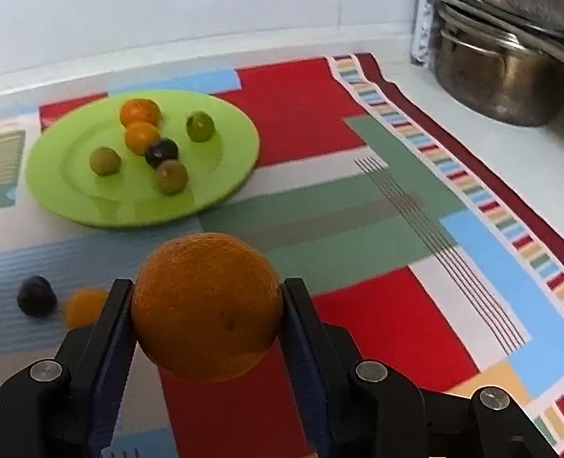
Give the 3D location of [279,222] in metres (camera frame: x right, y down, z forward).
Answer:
(-0.002, -0.005, 0.337)

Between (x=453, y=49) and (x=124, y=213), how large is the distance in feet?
1.440

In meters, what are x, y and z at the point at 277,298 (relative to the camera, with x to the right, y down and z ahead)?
(-0.001, 0.017, 0.106)

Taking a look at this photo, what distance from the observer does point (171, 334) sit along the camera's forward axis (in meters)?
0.094

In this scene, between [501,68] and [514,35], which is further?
[501,68]

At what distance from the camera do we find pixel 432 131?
1.490 feet

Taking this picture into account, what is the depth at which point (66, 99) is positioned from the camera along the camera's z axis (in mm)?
436

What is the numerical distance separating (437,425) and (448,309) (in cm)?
23.0

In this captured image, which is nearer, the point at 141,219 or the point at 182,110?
the point at 141,219

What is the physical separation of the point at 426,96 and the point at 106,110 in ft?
1.294

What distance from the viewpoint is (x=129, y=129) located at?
1.215ft

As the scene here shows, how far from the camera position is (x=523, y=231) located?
343mm

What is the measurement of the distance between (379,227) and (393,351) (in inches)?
4.41

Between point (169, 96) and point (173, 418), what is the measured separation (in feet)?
1.134

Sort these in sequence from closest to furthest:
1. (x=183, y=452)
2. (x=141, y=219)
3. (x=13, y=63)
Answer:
(x=183, y=452) → (x=141, y=219) → (x=13, y=63)

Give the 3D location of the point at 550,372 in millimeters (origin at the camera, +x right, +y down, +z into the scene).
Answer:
(189, 103, 243)

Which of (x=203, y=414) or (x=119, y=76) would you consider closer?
(x=203, y=414)

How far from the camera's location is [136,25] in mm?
430

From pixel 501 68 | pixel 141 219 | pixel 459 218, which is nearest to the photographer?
pixel 141 219

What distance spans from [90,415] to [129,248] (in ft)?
0.836

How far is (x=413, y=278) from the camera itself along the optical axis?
0.302 m

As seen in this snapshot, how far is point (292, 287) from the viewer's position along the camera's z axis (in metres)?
0.110

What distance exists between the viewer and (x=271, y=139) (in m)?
0.421
